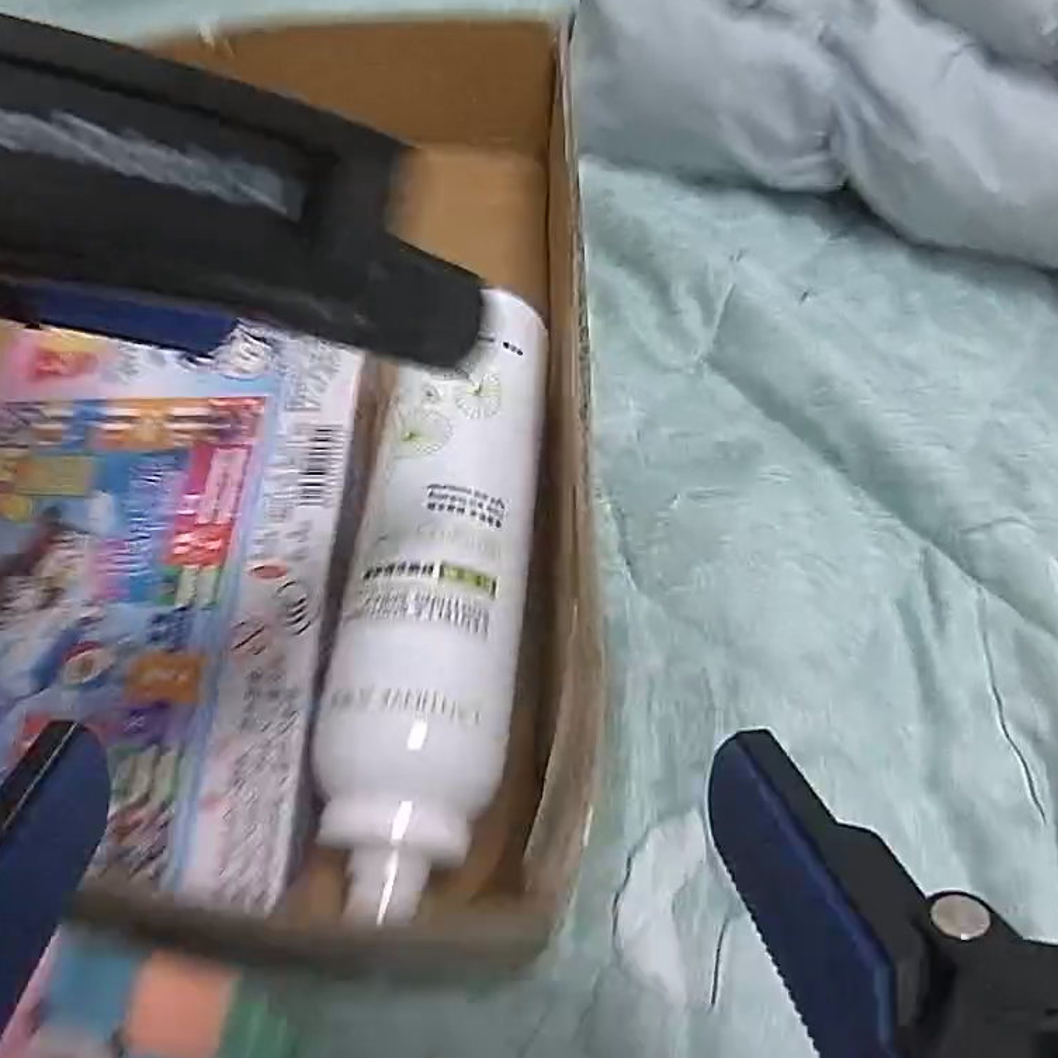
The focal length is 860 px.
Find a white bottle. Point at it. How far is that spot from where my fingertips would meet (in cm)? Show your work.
Where the fingertips would meet: pixel (412, 730), depth ≈ 12.9 cm
White bottle: pixel (440, 559), depth ≈ 20.1 cm
Forward = object depth - fingertip depth = 20.1 - 12.9 = 7.2 cm
Right of the fingertips ≈ 0.7 cm
Down from the fingertips ≈ -2.1 cm
Total distance = √(forward² + right² + down²) = √(7.2² + 0.7² + (-2.1)²) = 7.5 cm
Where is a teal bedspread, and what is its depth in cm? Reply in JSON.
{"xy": [890, 644], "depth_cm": 21.9}
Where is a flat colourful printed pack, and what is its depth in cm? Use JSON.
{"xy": [117, 559], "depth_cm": 22.1}
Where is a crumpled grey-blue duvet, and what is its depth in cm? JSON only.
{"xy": [935, 54], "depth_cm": 30.5}
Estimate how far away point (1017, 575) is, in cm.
22.8
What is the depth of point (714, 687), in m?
0.21
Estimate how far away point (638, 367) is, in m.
0.30
